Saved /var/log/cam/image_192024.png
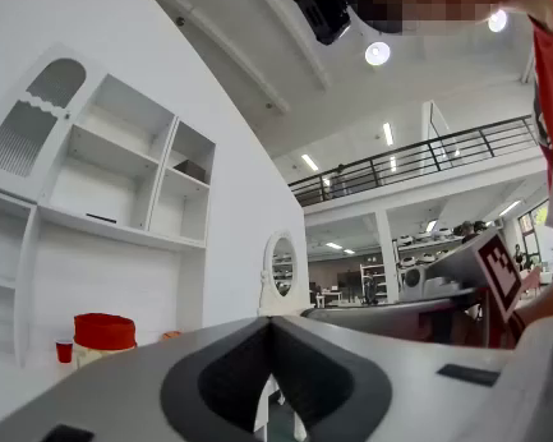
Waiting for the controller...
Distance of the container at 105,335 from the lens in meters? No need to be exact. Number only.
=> 0.3
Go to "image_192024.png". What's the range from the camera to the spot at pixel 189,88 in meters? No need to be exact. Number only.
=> 1.2
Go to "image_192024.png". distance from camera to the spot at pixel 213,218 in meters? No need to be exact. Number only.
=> 1.2
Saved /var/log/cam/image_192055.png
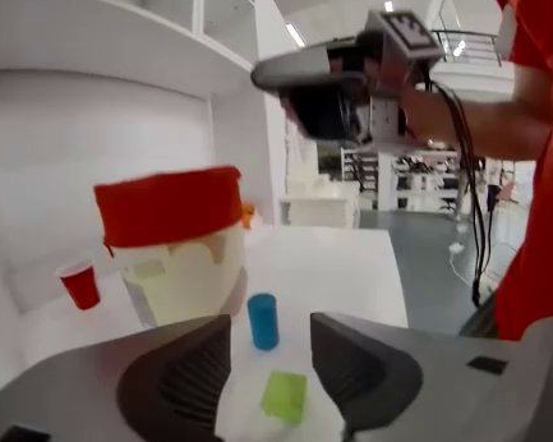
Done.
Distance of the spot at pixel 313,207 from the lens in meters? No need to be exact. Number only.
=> 1.0
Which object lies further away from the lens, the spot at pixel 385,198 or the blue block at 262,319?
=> spot at pixel 385,198
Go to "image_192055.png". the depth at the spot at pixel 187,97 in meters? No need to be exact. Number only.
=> 0.5
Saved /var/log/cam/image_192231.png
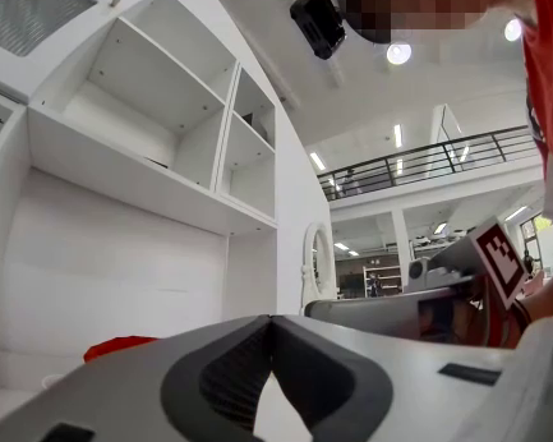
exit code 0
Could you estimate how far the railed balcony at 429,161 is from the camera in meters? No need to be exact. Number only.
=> 3.2
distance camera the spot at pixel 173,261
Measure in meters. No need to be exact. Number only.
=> 0.5
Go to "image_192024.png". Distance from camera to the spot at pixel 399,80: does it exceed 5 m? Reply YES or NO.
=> NO
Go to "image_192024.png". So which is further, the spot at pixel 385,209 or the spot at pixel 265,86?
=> spot at pixel 265,86
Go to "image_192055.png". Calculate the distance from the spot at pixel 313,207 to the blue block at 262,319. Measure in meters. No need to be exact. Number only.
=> 0.9
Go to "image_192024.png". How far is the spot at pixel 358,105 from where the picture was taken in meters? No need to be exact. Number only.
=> 3.6
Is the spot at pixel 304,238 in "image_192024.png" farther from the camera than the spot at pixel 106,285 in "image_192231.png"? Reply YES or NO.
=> YES
